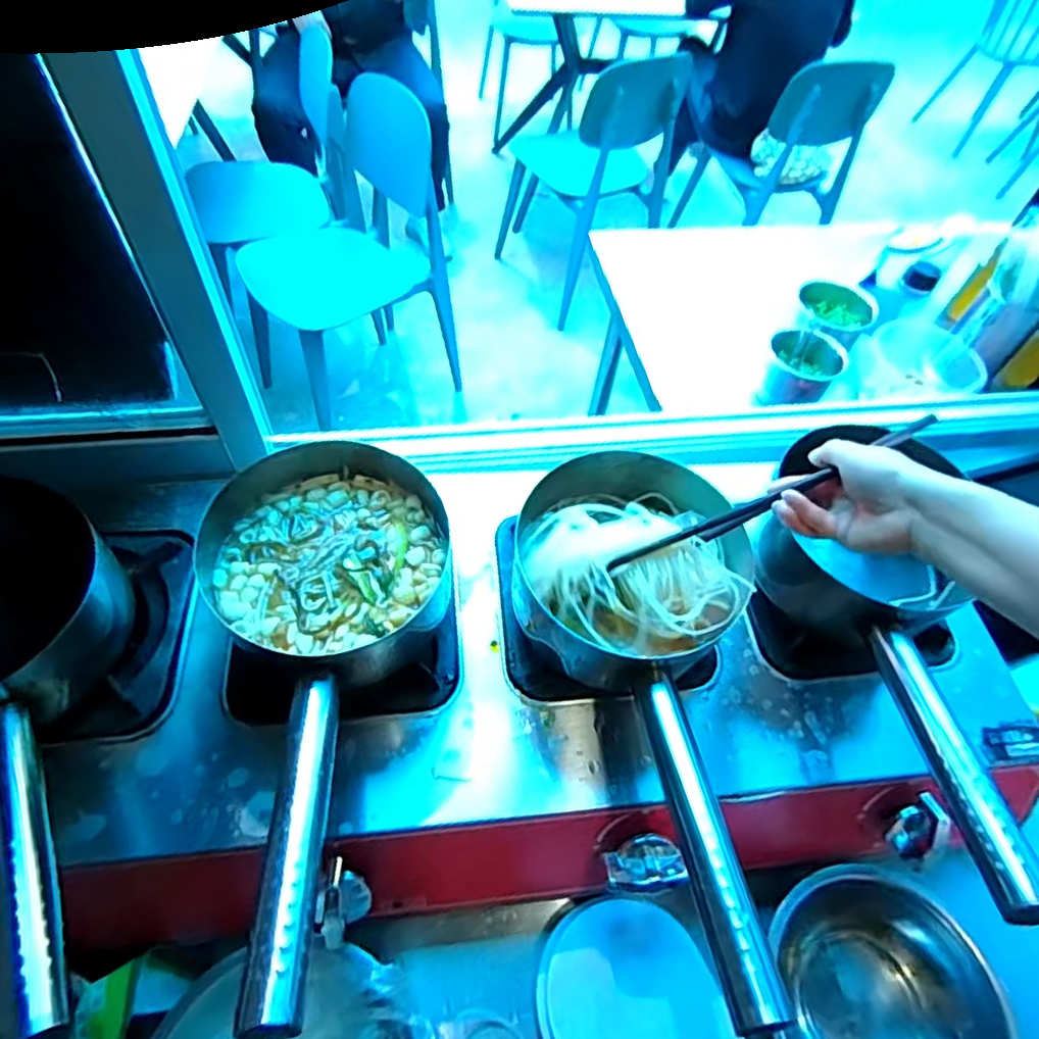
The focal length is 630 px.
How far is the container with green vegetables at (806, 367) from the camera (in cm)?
97.8
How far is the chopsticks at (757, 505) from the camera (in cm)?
46.2
